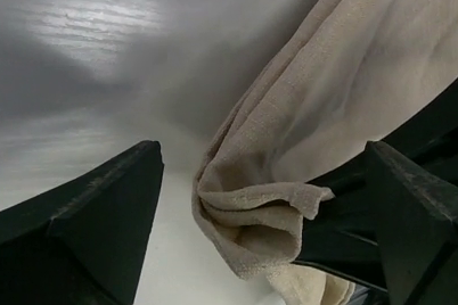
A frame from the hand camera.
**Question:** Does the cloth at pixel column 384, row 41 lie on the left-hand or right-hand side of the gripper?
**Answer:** The cloth? right.

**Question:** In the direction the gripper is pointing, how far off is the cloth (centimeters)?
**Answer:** Estimated 10.2 cm.

